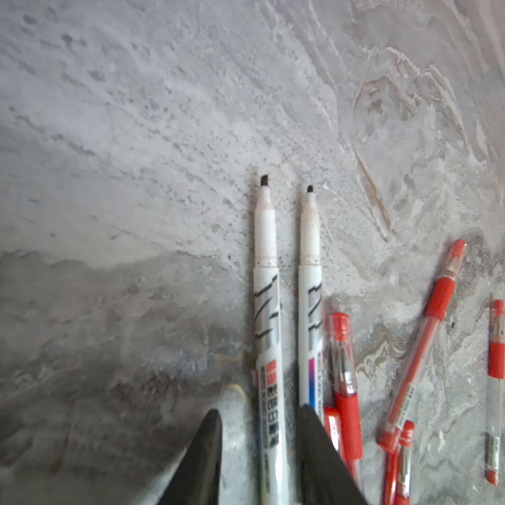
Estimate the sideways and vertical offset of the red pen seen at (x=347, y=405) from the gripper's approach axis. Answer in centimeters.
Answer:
Move the gripper 4 centimeters to the right and 3 centimeters down.
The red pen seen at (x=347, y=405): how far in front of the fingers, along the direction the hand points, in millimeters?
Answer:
The red pen seen at (x=347, y=405): 25 millimeters.
